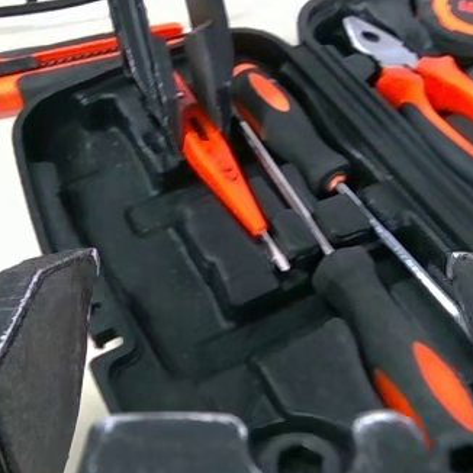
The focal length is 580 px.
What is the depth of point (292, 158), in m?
0.252
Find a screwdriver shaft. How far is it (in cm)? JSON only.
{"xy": [404, 254], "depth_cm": 22.2}
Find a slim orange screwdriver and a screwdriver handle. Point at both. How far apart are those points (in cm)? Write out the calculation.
Slim orange screwdriver: at (206, 151), depth: about 24.2 cm
Screwdriver handle: at (267, 108), depth: about 26.1 cm
Difference in the image plane: about 3.5 cm
Depth difference = 26.1 - 24.2 = 1.9 cm
Distance = sqrt(difference in the image plane^2 + depth difference^2) = sqrt(3.5^2 + 1.9^2) = 4.0 cm
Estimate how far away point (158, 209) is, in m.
0.253
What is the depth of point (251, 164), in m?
0.253
